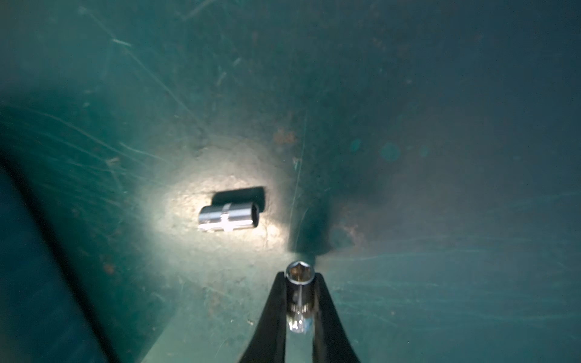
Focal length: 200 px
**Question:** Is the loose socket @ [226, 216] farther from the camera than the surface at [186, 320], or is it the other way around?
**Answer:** The surface at [186, 320].

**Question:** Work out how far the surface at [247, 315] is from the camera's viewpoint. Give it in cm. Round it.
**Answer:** 12 cm.

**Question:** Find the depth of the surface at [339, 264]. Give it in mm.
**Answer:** 106 mm.

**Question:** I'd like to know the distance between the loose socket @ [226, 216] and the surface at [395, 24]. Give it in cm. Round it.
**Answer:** 9 cm.

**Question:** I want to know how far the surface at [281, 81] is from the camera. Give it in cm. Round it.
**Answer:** 8 cm.

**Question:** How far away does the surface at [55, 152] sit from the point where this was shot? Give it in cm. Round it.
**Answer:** 10 cm.

